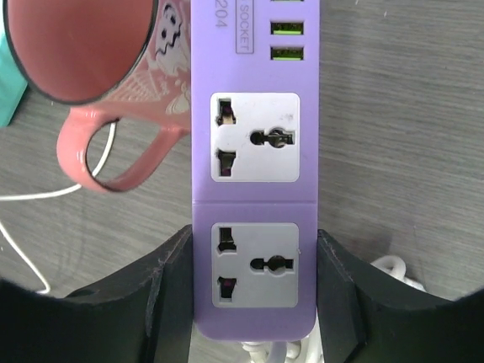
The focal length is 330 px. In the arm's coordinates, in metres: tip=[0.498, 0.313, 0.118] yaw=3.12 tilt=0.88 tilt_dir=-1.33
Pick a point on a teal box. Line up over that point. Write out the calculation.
Teal box: pixel (8, 82)
Spot straight below the gripper: (257, 234)
Gap right in the picture ≈ -0.244 m
Gap up in the picture ≈ 0.109 m
Picture right, in the arm's axes = (cos(yaw), sin(yaw)) = (cos(3.12), sin(3.12)) = (-1.000, 0.022)
Picture up, in the arm's axes = (-sin(yaw), cos(yaw)) = (-0.022, -1.000)
Move = gap right * picture right + gap up * picture up = -0.244 * (-1.000, 0.022) + 0.109 * (-0.022, -1.000) = (0.242, -0.114) m
Goal = tip + move = (0.498, 0.313) + (0.242, -0.114) = (0.740, 0.199) m
Length of the move = sqrt(0.242^2 + (-0.114)^2) = 0.268 m
Already lined up (within 0.02 m)? 0.268 >= 0.02, so no
